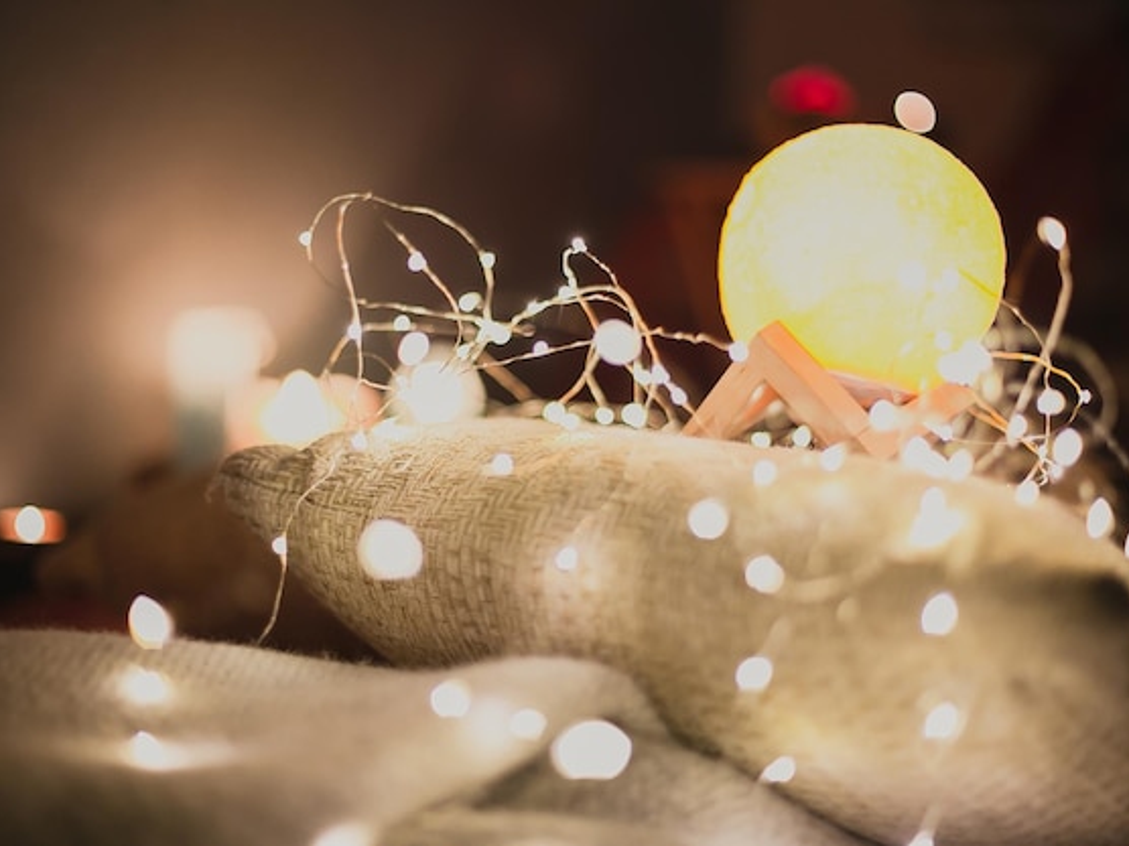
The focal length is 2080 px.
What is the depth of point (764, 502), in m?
0.82
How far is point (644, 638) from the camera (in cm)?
83.0
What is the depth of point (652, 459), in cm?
86.7
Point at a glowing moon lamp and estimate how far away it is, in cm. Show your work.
Location: (864, 252)
Endpoints: (725, 218), (1002, 289)
Apparent size = sqrt((1002 - 725)**2 + (289 - 218)**2) = 286 px
Physical size ~ 12.8 cm
Depth = focal length * physical size / apparent size = 2080 * 12.8 / 286 = 93.1 cm
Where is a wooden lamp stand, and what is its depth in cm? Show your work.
Location: (815, 398)
Endpoints: (713, 388), (965, 408)
Apparent size = sqrt((965 - 713)**2 + (408 - 388)**2) = 253 px
Physical size ~ 11.6 cm
Depth = focal length * physical size / apparent size = 2080 * 11.6 / 253 = 95.4 cm
